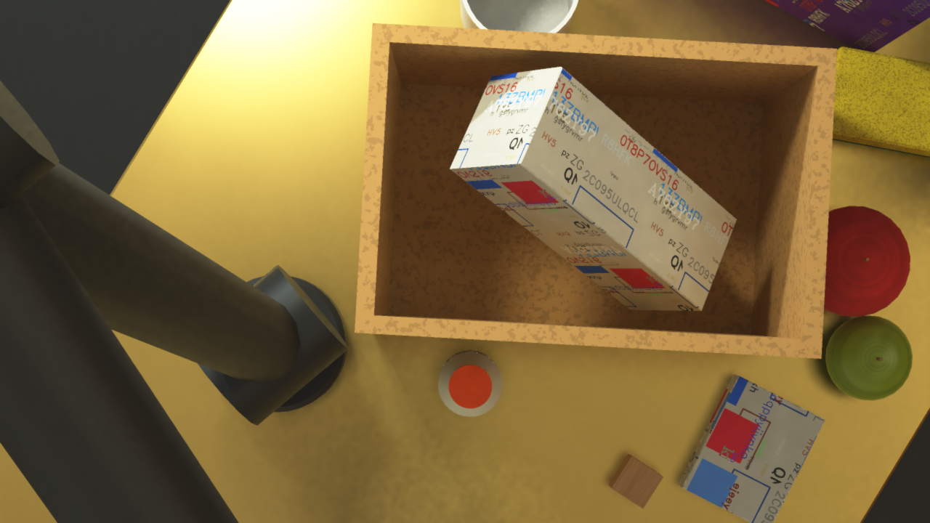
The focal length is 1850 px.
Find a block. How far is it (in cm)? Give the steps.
Position in the image: (636, 481)
Endpoints: (618, 470), (652, 492)
Span in the image = sqrt((652 - 618)**2 + (492 - 470)**2) = 40 px
Real span ~ 3.0 cm
Depth = focal length * real span / span in the image = 1850 * 3.0 / 40 = 138.8 cm
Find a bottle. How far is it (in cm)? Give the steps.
Position in the image: (469, 383)
Endpoints: (470, 350), (470, 416)
Span in the image = 416 - 350 = 66 px
Real span ~ 4.7 cm
Depth = focal length * real span / span in the image = 1850 * 4.7 / 66 = 131.7 cm
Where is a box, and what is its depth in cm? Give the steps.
Position in the image: (751, 452)
Endpoints: (723, 508), (779, 397)
Span in the image = sqrt((779 - 723)**2 + (508 - 397)**2) = 124 px
Real span ~ 9.2 cm
Depth = focal length * real span / span in the image = 1850 * 9.2 / 124 = 137.3 cm
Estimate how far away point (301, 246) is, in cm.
140.8
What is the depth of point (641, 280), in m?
1.251
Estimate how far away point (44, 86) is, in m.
2.174
